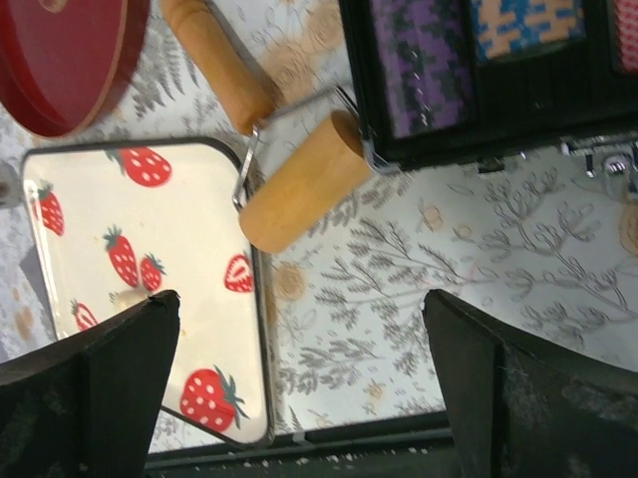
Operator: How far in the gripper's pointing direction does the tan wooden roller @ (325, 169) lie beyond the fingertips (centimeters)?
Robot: 9.7 cm
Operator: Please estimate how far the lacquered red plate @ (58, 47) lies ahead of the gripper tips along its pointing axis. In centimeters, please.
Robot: 32.6 cm
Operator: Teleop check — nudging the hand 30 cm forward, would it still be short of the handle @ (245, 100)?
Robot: no
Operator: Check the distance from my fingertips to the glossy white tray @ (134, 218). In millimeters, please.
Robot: 305 mm
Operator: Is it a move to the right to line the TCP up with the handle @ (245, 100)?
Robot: no
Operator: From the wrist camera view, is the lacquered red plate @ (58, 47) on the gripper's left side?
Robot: yes
